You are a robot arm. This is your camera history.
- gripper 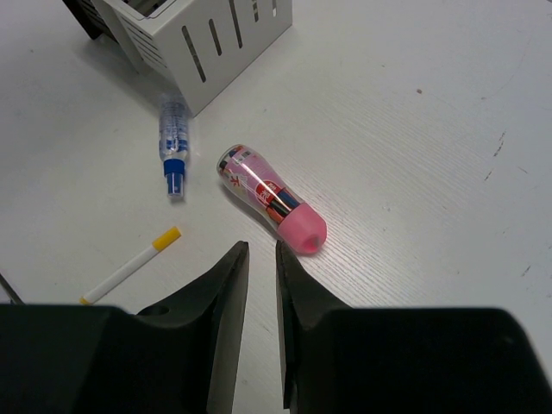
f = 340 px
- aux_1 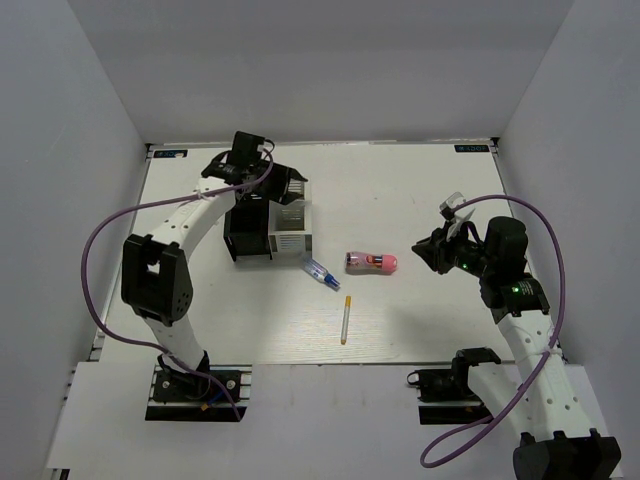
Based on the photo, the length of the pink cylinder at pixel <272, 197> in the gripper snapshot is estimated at 0.136 m.
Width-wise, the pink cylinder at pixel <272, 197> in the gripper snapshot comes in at 0.039 m.
